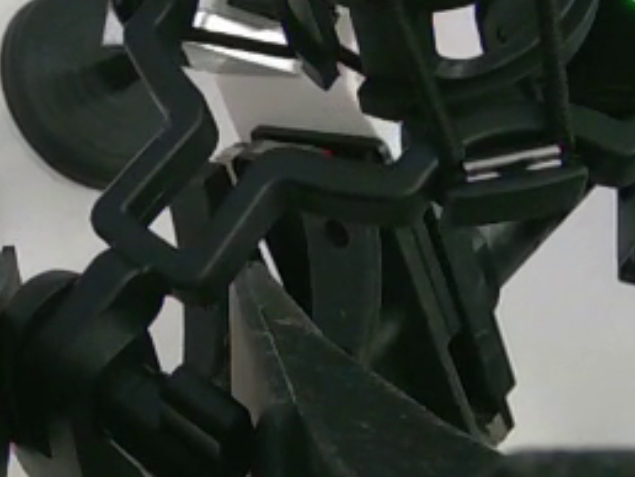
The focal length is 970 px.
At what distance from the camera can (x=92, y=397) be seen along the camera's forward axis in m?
0.120

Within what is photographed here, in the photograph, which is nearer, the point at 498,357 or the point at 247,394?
the point at 247,394

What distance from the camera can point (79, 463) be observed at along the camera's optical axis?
0.124 metres

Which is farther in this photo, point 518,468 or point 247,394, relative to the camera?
point 247,394

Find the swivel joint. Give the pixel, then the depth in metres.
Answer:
(116, 384), 0.120 metres

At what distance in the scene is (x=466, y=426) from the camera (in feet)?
0.861

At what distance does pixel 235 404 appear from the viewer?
123mm

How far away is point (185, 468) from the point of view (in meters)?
0.118

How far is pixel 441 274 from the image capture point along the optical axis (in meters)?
0.251

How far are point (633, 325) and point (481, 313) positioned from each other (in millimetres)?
616

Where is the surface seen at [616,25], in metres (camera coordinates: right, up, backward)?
(0.077, 0.056, -0.261)

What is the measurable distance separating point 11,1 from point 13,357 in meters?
0.383

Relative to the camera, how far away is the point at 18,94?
0.444 meters

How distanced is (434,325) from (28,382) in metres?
0.139

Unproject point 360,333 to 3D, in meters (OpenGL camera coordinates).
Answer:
(0.009, -0.022, -0.233)

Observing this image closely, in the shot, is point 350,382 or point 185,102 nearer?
point 350,382

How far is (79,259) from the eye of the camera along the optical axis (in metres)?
0.453

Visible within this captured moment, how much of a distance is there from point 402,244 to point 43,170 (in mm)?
267
